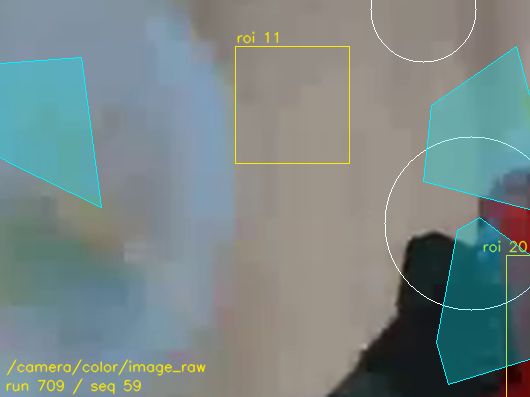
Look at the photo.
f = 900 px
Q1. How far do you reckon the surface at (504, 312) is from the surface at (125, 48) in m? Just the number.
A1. 0.283

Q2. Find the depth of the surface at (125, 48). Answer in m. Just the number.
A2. 0.353

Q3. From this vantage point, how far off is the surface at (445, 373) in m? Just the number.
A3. 0.072

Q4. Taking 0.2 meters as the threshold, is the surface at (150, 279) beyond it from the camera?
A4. Yes.

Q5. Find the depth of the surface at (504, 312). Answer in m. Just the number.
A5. 0.088

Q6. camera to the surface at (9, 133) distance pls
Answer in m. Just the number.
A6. 0.332

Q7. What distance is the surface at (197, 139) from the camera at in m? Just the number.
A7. 0.320

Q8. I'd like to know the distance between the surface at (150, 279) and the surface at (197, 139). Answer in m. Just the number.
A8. 0.057

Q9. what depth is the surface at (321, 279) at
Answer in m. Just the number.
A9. 0.282

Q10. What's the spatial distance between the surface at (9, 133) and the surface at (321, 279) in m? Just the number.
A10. 0.124

